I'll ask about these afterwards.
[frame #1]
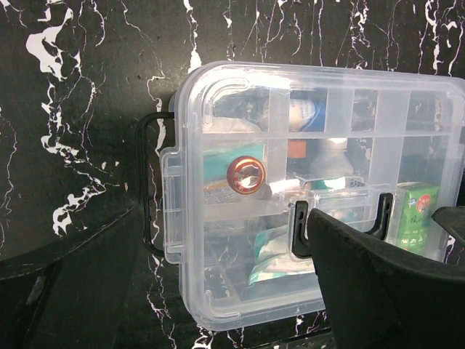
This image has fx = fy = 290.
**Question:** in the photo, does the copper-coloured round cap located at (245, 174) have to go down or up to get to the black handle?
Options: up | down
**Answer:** down

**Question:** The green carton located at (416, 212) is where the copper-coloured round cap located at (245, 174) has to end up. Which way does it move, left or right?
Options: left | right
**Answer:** right

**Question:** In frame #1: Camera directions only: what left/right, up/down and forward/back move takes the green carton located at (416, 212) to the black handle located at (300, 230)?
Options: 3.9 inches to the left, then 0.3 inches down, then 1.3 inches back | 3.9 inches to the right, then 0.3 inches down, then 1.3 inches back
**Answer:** 3.9 inches to the left, then 0.3 inches down, then 1.3 inches back

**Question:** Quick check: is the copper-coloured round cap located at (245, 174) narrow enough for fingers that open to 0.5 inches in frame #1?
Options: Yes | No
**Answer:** No

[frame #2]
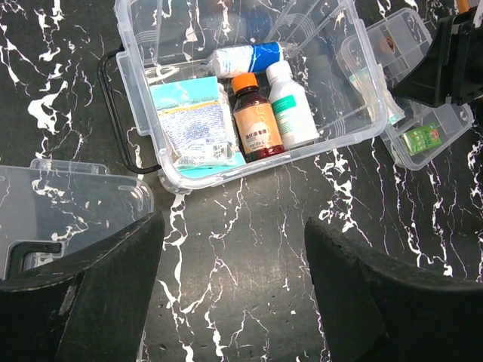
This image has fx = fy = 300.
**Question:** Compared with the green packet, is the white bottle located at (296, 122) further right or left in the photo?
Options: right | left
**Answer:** left

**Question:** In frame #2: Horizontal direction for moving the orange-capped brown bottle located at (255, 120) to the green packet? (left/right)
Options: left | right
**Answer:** right

